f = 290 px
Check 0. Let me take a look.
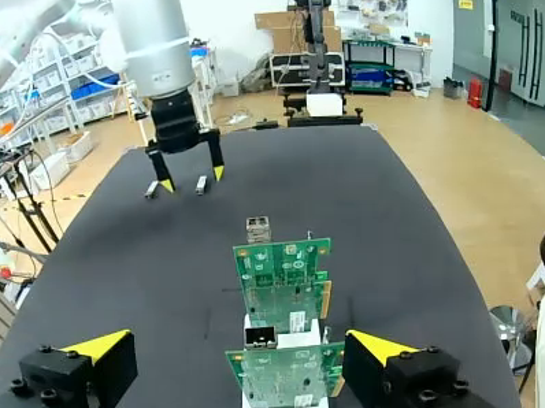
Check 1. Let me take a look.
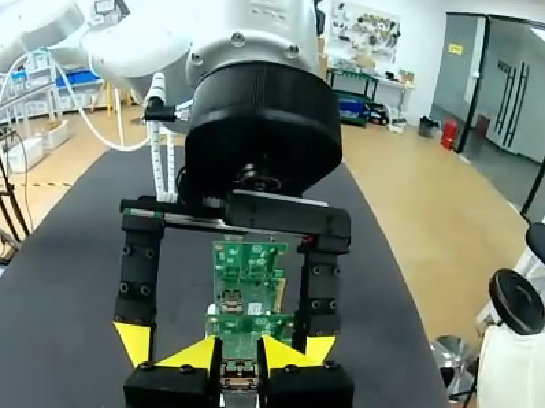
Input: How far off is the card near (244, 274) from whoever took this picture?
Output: about 0.26 metres
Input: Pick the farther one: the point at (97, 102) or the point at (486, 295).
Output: the point at (97, 102)
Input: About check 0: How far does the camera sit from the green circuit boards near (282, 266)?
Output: about 0.20 metres
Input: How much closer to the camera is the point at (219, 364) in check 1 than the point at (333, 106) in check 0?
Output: 2.18 metres
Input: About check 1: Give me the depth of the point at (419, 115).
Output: about 4.23 metres
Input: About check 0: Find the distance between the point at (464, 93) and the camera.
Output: about 3.48 metres
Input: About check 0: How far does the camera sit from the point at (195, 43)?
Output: about 2.93 metres
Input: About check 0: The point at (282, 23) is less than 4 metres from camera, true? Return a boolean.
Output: true
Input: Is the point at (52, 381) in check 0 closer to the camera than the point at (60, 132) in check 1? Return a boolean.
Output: true
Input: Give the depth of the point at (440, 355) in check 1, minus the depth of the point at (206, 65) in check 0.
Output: -1.72 metres
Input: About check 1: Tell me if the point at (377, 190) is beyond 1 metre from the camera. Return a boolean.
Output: true
